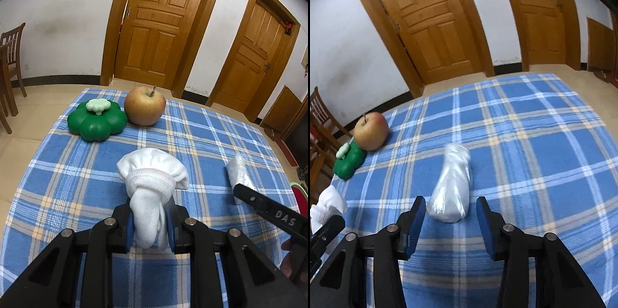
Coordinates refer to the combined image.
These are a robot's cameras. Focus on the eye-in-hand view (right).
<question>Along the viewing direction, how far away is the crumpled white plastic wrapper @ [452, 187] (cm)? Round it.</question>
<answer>12 cm</answer>
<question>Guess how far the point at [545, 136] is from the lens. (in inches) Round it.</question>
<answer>6 in</answer>
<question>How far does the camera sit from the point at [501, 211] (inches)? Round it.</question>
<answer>5 in</answer>
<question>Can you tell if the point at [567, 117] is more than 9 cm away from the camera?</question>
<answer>yes</answer>
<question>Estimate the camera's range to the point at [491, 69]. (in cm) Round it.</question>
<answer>143 cm</answer>
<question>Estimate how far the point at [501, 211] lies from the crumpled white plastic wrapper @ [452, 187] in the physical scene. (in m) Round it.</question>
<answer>0.05 m</answer>
